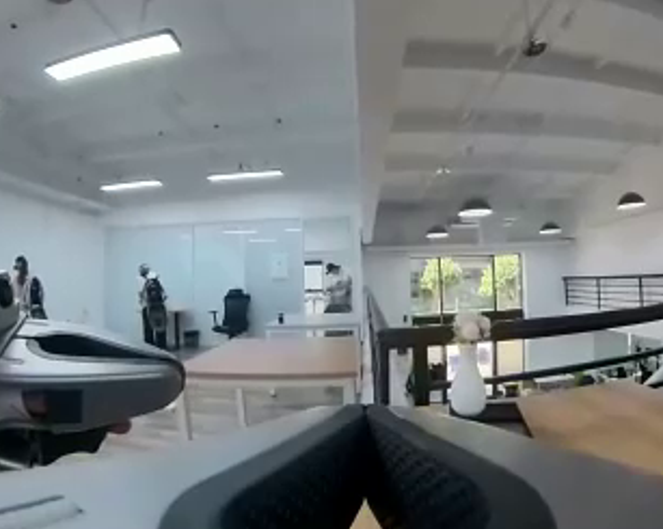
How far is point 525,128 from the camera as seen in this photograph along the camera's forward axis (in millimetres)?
4387

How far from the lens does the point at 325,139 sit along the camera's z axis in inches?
214.57

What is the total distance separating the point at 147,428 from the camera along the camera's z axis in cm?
240.1

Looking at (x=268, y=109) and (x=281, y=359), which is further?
(x=268, y=109)

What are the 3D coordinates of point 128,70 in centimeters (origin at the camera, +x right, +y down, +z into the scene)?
(-249.7, -226.6, 323.7)

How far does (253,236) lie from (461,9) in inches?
187.35

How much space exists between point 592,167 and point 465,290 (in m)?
4.027

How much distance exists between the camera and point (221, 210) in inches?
234.79

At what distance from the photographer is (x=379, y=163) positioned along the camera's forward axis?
2495 millimetres

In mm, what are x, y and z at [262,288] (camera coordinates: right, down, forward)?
(-1229, 427, 5780)

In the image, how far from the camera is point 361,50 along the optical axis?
1.153 meters

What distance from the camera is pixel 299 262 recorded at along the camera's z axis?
230.23 inches

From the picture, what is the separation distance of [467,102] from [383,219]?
3519 mm

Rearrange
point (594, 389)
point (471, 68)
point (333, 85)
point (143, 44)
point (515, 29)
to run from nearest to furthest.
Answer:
point (594, 389) → point (143, 44) → point (515, 29) → point (471, 68) → point (333, 85)

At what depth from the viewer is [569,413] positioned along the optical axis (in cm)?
85.8

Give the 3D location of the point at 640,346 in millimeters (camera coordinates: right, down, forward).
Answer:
(7298, 2146, 5771)

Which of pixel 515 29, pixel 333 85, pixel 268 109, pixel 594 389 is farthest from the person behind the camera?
pixel 268 109

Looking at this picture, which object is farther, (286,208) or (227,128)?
(286,208)

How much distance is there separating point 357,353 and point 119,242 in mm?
5885

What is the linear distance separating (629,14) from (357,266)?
17.614ft

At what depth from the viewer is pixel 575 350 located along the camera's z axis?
7100mm

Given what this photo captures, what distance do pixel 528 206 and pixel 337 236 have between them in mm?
4730

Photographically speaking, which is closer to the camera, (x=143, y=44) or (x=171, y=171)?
(x=143, y=44)
